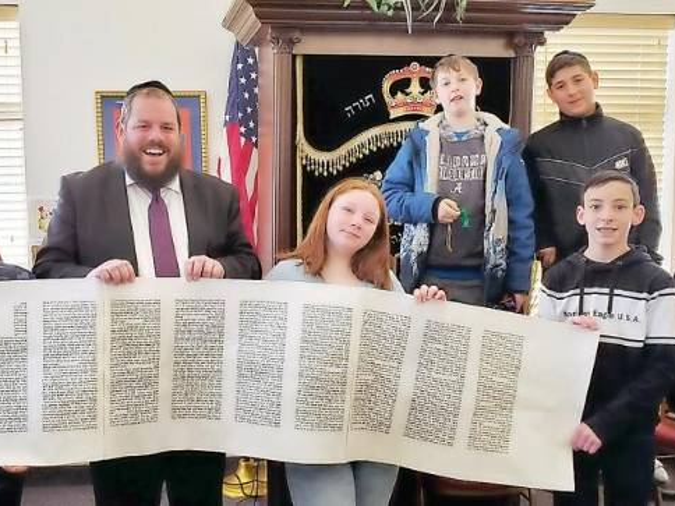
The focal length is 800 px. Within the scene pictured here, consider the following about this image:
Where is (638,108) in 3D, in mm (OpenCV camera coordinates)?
(1620, -787, 4501)

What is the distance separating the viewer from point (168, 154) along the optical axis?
2.14 metres

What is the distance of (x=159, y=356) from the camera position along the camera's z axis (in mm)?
2055

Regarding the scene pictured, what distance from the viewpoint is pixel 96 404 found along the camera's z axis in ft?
6.59

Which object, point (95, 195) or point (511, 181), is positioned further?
point (511, 181)

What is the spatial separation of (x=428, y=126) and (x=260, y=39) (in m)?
0.79

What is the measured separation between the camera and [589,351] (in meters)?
2.12

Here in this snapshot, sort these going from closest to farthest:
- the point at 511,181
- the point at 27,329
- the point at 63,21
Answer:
the point at 27,329
the point at 511,181
the point at 63,21

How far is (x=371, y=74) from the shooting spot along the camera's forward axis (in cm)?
286

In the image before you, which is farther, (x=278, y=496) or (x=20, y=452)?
(x=278, y=496)

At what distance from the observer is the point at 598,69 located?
4453 millimetres

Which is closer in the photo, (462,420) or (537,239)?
(462,420)

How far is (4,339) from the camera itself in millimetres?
1940

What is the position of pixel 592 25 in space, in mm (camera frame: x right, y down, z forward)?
(1346, -1210, 4392)

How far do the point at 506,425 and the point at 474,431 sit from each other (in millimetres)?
86

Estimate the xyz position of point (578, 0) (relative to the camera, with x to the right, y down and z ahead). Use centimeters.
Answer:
(83, -88, 288)

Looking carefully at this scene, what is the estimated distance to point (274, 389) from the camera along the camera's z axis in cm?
208

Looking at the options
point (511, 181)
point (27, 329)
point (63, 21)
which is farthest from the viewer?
point (63, 21)

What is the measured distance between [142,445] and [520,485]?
1.00m

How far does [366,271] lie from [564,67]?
1167 millimetres

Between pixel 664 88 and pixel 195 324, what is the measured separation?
3419 millimetres

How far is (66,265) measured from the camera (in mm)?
2069

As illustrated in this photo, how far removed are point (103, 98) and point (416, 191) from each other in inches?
77.0
